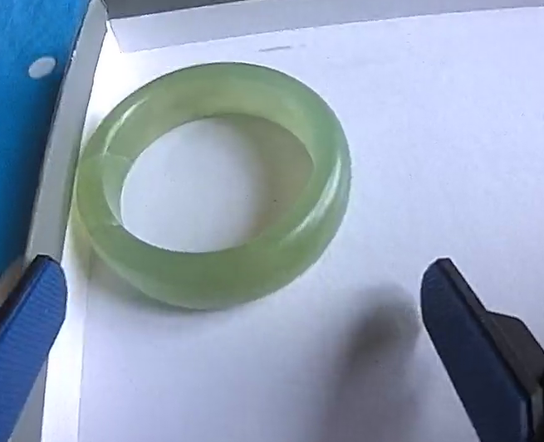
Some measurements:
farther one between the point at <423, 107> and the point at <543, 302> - the point at <423, 107>
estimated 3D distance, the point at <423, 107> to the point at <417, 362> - 84 millimeters
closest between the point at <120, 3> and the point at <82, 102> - the point at <82, 102>
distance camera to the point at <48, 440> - 107 millimeters
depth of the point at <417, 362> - 123 millimeters
